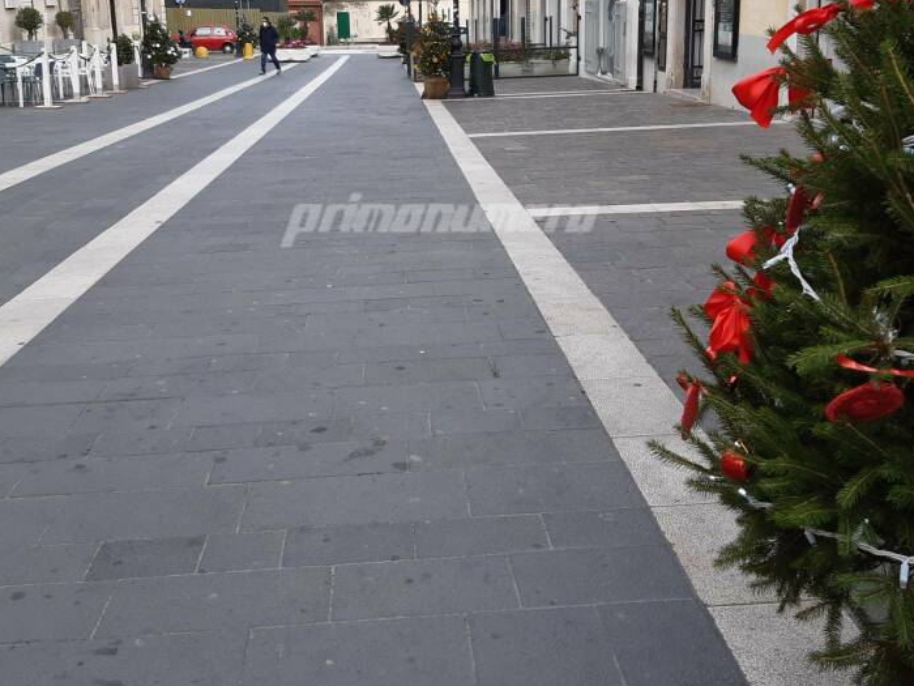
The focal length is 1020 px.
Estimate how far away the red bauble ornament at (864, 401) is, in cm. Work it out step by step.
Edges: (825, 414), (903, 392)
Actual size ~ 12.6 cm
Apparent size = sqrt((903 - 825)**2 + (414 - 392)**2) = 81 px
Depth = focal length * actual size / apparent size = 1020 * 12.6 / 81 = 158.7 cm
